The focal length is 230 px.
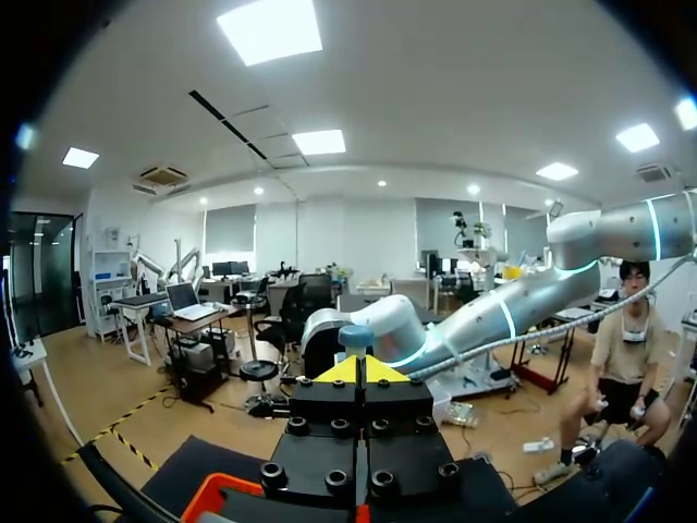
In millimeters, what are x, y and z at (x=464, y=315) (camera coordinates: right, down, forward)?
(181, 74, 364)

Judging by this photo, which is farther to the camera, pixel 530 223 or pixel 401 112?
pixel 530 223

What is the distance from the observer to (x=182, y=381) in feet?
4.944

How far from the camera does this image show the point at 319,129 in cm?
221.4

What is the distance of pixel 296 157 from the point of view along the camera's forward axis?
9.676 ft

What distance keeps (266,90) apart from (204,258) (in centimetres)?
471.1

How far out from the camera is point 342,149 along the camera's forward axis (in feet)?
8.832

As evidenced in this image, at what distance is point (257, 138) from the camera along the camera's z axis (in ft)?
7.364

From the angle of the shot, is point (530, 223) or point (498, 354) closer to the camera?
point (498, 354)

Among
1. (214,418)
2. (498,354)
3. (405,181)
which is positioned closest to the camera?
(214,418)

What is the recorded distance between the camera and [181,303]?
60.51 inches

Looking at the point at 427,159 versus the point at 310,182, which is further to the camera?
the point at 310,182

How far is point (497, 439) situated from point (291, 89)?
3.089 m

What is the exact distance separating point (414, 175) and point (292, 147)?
1958 millimetres

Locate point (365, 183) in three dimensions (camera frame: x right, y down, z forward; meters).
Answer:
(0.112, -1.609, 3.980)

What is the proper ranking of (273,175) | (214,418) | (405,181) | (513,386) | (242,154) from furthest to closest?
(405,181), (273,175), (242,154), (513,386), (214,418)

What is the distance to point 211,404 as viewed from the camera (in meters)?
1.390

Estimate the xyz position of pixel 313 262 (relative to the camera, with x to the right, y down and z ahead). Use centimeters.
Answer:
(-96.3, -21.5, 477.5)

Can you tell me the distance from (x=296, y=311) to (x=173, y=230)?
4.385 metres

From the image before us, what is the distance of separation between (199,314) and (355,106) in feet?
7.575

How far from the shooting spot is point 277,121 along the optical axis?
6.378ft

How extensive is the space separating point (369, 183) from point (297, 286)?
2.588 m

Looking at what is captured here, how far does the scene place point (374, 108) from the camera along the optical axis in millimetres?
1824
